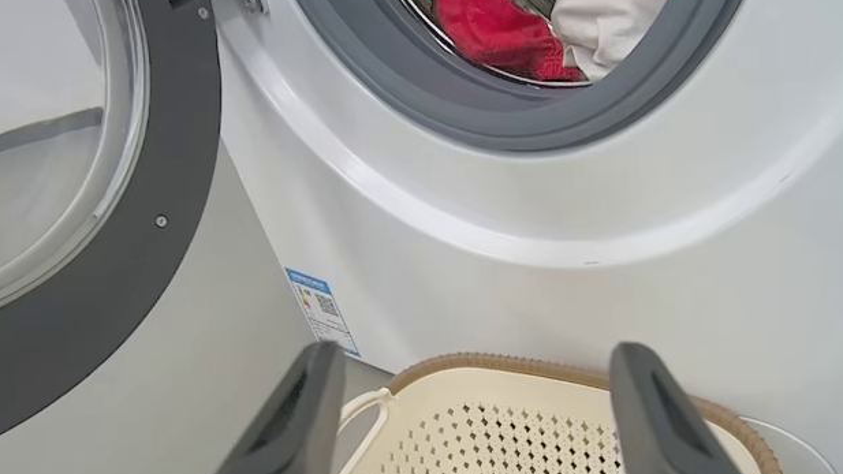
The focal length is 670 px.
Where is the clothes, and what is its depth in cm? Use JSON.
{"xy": [498, 22], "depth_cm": 47.3}
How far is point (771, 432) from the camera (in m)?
0.425
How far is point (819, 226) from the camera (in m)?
0.322
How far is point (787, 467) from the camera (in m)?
0.437
